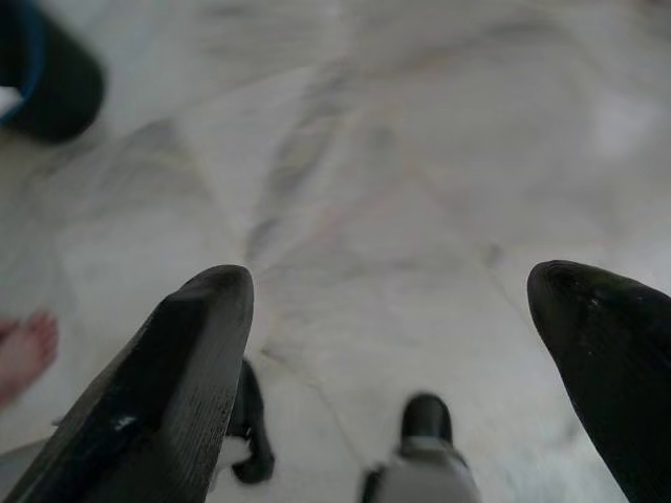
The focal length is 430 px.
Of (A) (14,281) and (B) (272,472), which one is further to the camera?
(A) (14,281)

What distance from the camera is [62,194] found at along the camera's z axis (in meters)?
0.848

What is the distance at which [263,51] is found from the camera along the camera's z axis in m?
0.786

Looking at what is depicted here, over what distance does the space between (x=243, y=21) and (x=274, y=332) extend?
0.590 m

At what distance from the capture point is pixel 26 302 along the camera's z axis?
0.832m

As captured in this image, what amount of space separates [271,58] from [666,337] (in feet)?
2.724

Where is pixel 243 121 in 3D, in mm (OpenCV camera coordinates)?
(-169, -243, 773)

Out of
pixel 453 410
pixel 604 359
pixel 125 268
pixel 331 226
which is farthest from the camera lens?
pixel 125 268

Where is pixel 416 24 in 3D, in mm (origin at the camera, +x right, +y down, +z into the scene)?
(153, -432, 790)

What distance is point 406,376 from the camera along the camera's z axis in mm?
615

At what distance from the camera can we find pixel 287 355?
659 millimetres

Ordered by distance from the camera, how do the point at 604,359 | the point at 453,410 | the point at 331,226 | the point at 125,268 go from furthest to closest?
the point at 125,268 > the point at 331,226 > the point at 453,410 > the point at 604,359

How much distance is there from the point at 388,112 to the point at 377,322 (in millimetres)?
374

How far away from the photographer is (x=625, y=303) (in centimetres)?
6.9

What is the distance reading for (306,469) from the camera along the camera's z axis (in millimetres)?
625

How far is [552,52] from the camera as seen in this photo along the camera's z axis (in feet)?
2.612

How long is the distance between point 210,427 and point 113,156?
0.893 metres

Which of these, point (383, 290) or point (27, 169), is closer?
point (383, 290)

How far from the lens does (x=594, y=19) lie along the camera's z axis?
2.644 ft

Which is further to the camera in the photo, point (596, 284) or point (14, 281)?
point (14, 281)

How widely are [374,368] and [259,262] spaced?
0.251 meters

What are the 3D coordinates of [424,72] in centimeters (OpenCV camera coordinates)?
(16.3, -33.4, 77.7)

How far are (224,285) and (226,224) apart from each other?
0.683m
